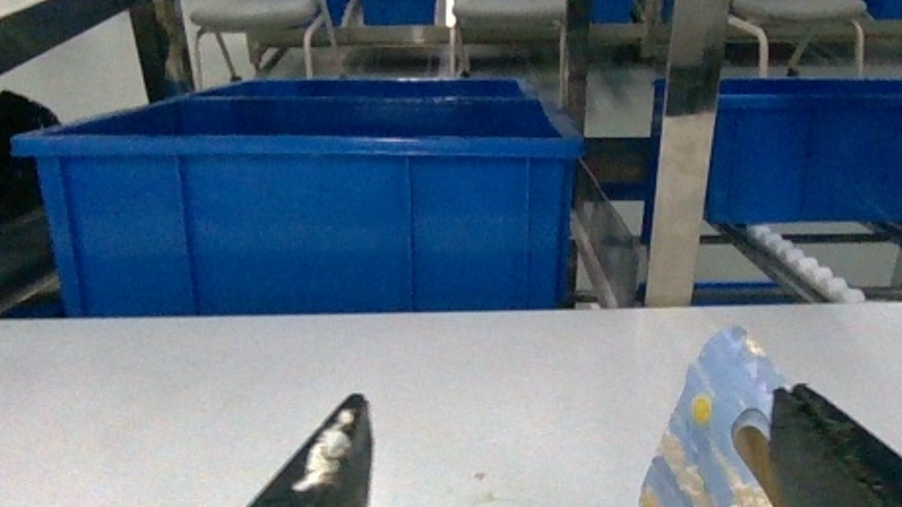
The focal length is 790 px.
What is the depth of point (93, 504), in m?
0.45
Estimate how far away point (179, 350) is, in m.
0.58
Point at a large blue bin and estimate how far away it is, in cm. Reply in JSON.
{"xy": [221, 205], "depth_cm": 65.8}
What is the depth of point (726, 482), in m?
0.31
